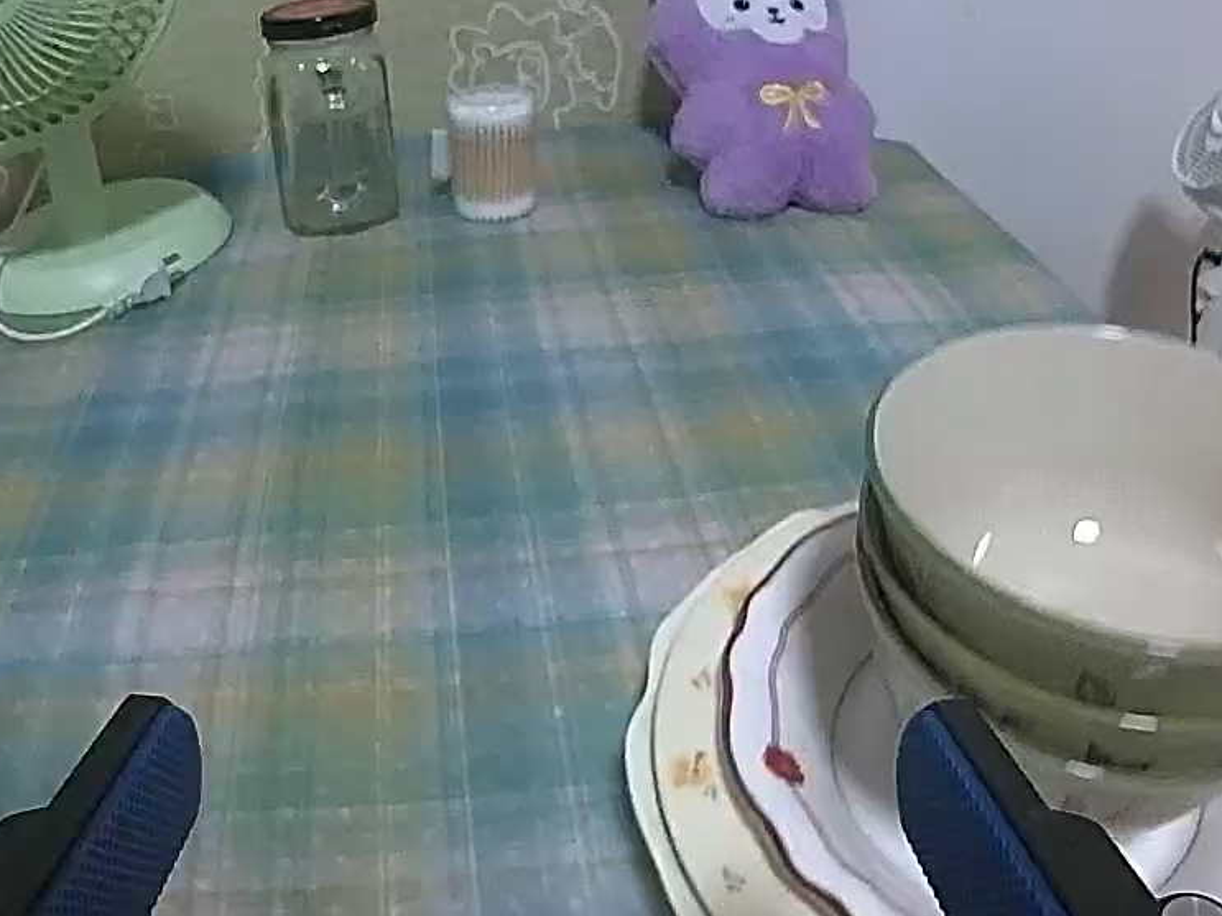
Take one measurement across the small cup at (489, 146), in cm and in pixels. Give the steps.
Actual size ≈ 8.3 cm
Edge pixels: (488, 88), (492, 221)
Apparent size = √((492 − 488)² + (221 − 88)²) = 133 px
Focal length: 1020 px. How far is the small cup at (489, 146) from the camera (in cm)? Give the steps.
Depth = focal length × actual size ÷ apparent size = 1020 × 8.3 ÷ 133 = 63.7 cm
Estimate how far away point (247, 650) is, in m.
0.335
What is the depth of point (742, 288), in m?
0.543
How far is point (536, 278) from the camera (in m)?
0.558
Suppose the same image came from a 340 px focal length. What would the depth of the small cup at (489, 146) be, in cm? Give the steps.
Depth = focal length × actual size ÷ apparent size = 340 × 8.3 ÷ 133 = 21.2 cm
